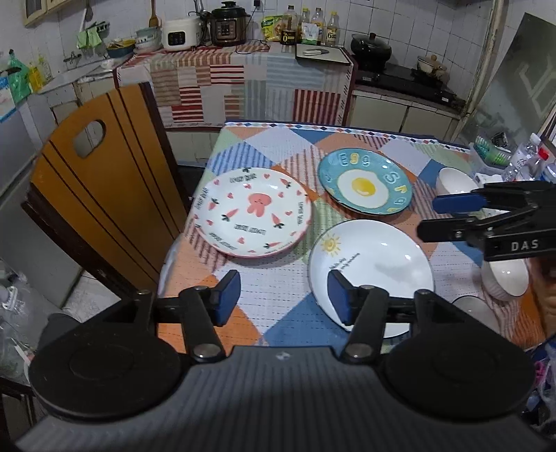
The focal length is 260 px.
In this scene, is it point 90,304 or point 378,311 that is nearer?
point 378,311

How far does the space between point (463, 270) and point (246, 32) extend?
1674 millimetres

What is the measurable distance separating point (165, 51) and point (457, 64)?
1.86 meters

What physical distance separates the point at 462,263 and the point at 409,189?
18.7 cm

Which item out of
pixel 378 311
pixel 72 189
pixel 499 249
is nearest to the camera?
pixel 378 311

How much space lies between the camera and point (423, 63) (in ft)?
4.00

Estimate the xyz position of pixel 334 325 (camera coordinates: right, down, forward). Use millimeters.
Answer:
(74, 154, 333)

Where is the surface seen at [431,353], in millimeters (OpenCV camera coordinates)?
(40, 36, 53)

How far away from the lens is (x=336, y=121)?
1.39m

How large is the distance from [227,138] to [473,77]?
153.8 cm

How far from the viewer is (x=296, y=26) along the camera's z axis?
125.9 centimetres

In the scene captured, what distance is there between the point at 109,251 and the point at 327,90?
1244 mm

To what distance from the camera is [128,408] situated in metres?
0.04

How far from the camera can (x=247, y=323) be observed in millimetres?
332

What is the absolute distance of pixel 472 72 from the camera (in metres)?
1.08

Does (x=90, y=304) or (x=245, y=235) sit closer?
(x=245, y=235)

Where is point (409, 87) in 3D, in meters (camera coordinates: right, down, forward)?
(0.736, -0.731, 1.226)

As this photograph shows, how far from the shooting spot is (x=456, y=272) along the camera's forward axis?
388 millimetres

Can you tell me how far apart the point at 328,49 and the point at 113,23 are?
1.53 meters

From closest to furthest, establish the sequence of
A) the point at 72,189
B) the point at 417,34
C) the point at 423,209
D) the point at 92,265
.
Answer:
the point at 72,189, the point at 92,265, the point at 423,209, the point at 417,34

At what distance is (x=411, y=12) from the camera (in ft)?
3.71

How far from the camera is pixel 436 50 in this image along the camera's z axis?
1.29m

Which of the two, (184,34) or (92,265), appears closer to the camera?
(92,265)
